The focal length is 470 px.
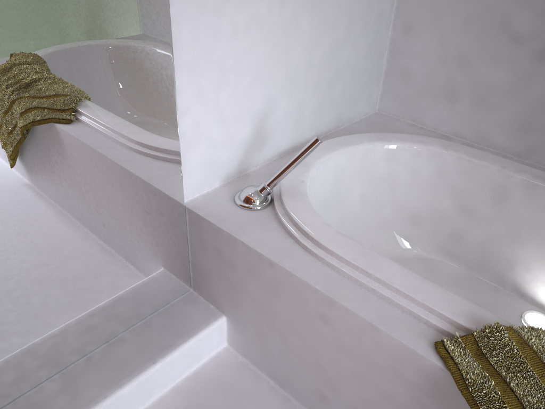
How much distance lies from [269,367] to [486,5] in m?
1.37

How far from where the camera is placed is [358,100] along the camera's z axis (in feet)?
6.15

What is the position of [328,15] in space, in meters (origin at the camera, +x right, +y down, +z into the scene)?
(0.18, -0.61, 1.52)

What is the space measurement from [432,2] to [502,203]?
76cm

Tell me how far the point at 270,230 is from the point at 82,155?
51cm

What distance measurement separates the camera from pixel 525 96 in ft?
5.25

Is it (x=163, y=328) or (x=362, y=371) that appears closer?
(x=362, y=371)

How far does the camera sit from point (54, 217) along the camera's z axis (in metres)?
1.05

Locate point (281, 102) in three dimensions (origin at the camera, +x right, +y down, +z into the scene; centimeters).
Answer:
(3, -33, 152)

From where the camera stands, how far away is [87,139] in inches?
40.8

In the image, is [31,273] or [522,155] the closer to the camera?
[31,273]

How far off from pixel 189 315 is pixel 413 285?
27.7 inches

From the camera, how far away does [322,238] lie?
3.92 ft

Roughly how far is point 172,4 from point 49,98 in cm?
36

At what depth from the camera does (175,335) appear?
1.37m

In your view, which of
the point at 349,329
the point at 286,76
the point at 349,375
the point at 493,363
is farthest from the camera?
the point at 286,76

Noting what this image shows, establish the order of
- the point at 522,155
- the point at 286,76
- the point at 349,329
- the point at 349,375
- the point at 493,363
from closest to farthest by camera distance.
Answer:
1. the point at 493,363
2. the point at 349,329
3. the point at 349,375
4. the point at 286,76
5. the point at 522,155

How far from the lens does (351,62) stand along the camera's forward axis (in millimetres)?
1728

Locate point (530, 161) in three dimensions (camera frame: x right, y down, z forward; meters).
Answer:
(0.91, -0.15, 1.67)

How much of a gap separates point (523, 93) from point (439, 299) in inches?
37.5

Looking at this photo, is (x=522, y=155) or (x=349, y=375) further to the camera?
(x=522, y=155)

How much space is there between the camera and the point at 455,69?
1730mm

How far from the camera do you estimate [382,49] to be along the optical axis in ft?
6.10
